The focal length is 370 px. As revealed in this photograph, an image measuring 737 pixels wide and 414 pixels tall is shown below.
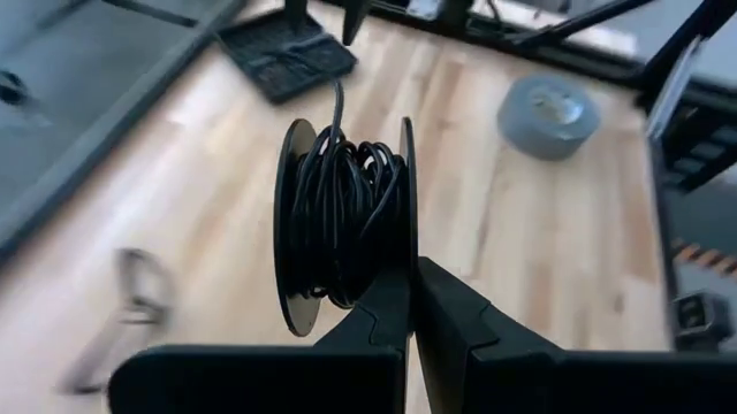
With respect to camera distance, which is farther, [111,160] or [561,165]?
[561,165]

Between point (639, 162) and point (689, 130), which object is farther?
point (689, 130)

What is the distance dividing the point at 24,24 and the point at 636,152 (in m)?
2.496

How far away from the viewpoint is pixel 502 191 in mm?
531

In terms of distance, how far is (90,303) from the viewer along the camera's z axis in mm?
406

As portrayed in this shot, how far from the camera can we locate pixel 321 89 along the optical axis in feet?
1.980

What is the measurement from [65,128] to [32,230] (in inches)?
53.82

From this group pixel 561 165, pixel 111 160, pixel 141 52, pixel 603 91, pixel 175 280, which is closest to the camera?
pixel 175 280

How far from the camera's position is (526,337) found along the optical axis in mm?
61

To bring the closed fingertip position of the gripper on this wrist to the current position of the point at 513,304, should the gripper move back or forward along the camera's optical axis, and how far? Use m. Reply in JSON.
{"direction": "forward", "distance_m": 0.338}

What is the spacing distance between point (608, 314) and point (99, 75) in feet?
6.694

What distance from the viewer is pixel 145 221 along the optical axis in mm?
460

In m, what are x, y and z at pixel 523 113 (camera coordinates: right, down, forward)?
(0.223, -0.142, 0.543)

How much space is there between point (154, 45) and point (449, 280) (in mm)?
2150

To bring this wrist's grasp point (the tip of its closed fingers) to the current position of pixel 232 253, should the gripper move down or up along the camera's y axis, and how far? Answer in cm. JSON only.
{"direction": "down", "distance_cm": 3.4}

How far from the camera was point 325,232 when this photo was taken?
10.8 centimetres

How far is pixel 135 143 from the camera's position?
0.518 meters

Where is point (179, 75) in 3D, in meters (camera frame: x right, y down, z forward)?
(-0.302, -0.212, 0.583)

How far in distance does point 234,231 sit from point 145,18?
6.488ft

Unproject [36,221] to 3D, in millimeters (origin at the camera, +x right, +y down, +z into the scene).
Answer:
(-396, 13, 437)

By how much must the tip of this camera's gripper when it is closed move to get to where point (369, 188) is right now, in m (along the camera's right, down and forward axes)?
(-0.011, -0.026, 0.003)

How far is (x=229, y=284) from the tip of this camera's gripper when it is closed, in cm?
37.1

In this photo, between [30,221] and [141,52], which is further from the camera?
[141,52]

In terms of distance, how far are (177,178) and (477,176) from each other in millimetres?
414

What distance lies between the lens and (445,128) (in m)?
0.585

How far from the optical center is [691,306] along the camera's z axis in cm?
44.8

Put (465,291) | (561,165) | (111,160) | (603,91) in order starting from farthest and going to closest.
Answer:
1. (603,91)
2. (561,165)
3. (111,160)
4. (465,291)
